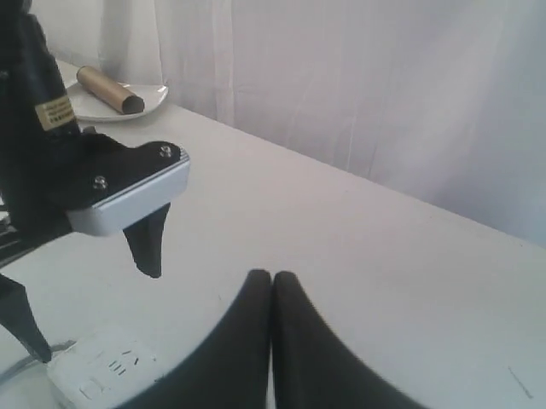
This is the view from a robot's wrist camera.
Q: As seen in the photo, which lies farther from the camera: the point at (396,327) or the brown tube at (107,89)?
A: brown tube at (107,89)
